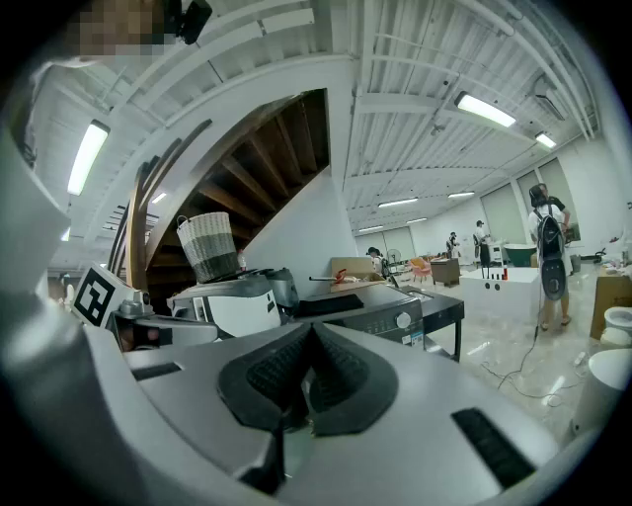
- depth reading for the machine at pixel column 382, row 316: 0.6 m
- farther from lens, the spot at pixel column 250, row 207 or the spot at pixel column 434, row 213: the spot at pixel column 434, row 213
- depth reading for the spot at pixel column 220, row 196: 1.2 m
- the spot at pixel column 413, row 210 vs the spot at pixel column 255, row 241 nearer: the spot at pixel column 255, row 241
